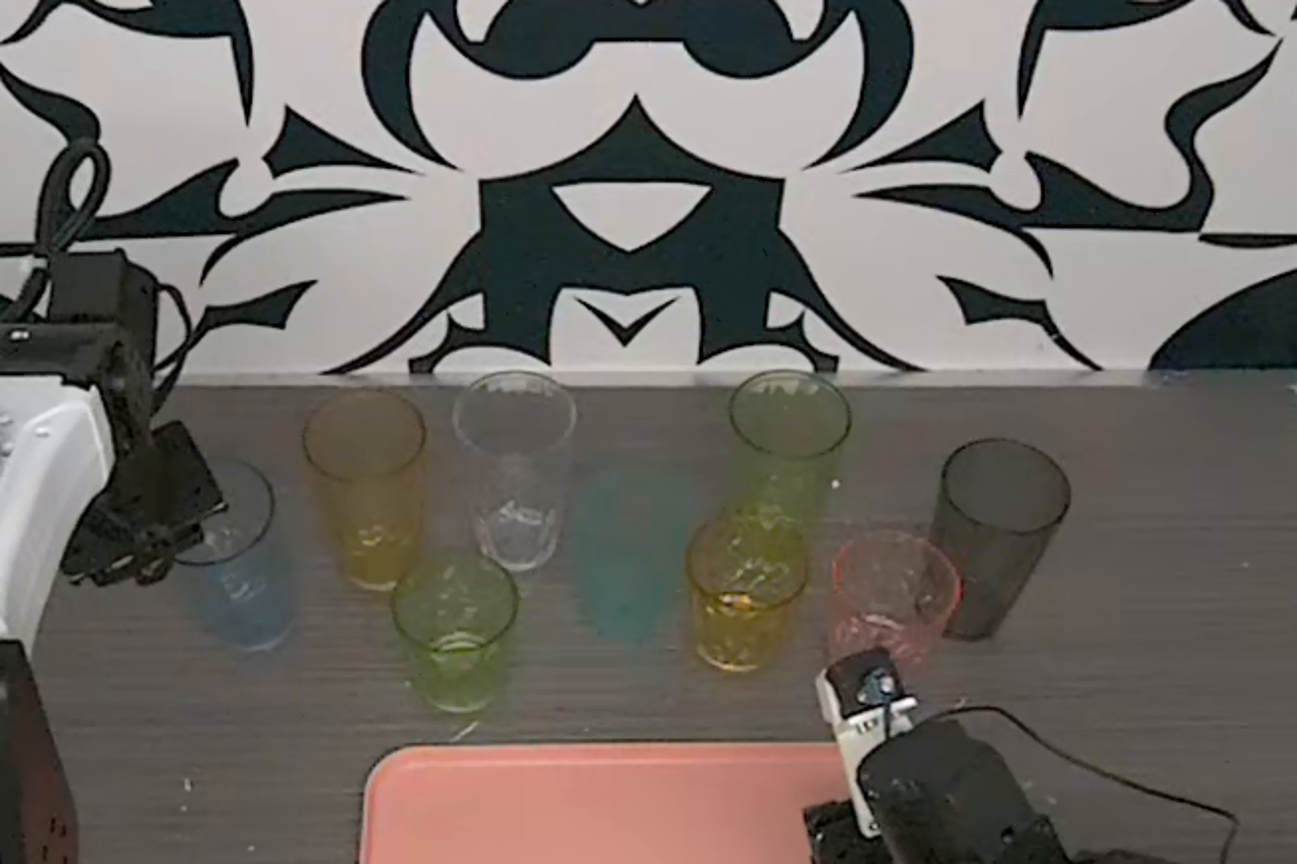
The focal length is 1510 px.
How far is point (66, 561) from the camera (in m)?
0.880
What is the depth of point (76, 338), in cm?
72.5
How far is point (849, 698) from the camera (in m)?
0.795
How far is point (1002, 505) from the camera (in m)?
0.987
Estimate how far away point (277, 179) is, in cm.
114.6
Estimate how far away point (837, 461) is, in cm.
103.7
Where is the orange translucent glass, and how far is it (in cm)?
(368, 441), 101.6 cm
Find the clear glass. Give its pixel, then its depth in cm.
(515, 426), 103.8 cm
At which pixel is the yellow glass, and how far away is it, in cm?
(749, 578), 107.8 cm
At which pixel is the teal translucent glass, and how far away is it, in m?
(624, 523), 1.043 m
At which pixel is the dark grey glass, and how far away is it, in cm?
(1000, 503), 99.3 cm
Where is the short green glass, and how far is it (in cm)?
(455, 618), 106.7 cm
